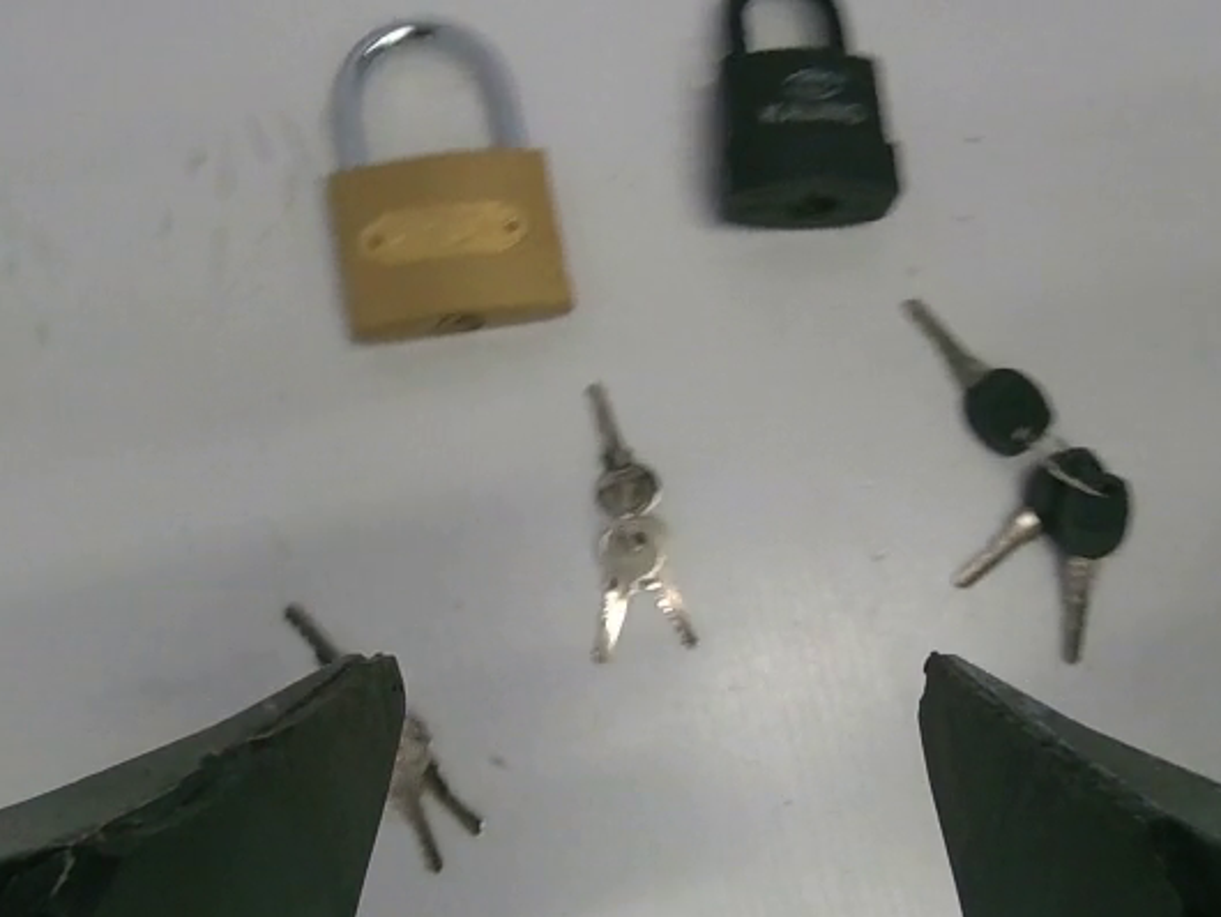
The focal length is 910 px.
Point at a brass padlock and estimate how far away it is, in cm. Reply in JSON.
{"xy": [443, 231], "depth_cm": 26.7}
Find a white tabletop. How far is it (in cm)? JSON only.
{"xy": [125, 461], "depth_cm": 26.5}
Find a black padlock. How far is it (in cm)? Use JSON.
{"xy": [805, 137], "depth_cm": 27.5}
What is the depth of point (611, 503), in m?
0.282
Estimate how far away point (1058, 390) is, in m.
0.307
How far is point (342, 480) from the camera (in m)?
0.273
